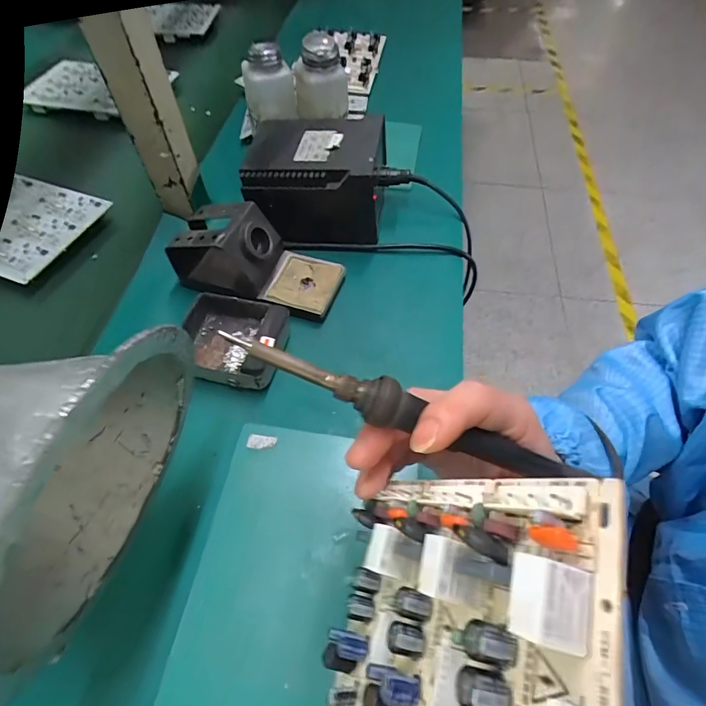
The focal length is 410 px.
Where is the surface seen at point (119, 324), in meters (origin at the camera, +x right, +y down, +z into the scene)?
(-0.253, -0.031, 0.444)

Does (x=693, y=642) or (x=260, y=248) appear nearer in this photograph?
(x=693, y=642)

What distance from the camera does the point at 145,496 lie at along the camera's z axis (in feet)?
0.915

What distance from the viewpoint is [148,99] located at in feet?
1.198

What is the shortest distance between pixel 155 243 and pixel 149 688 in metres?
0.397

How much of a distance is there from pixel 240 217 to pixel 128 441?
0.224 metres

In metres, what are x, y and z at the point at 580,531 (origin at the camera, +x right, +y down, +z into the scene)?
(0.061, 0.048, 0.111)

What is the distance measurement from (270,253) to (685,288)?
2.067 metres

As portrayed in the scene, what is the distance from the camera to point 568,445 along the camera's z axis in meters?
0.245

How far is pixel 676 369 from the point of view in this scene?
0.310 m

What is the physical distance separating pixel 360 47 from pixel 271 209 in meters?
0.487

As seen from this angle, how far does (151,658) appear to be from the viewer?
11.21 inches

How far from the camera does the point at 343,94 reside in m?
0.468

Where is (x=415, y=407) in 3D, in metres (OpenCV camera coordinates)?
(0.029, 0.025, 0.191)

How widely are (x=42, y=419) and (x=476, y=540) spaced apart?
16.2 centimetres

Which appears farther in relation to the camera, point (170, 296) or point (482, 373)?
point (482, 373)

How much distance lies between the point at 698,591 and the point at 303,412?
0.287m

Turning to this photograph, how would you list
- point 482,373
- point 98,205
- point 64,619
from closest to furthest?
point 64,619
point 98,205
point 482,373

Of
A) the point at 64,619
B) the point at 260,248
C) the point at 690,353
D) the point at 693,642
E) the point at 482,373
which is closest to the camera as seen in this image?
the point at 64,619

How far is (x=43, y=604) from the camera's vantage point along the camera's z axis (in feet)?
0.708

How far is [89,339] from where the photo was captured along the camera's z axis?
0.479 m

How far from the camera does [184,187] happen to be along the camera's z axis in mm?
438

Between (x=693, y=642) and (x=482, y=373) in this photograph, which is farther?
(x=482, y=373)
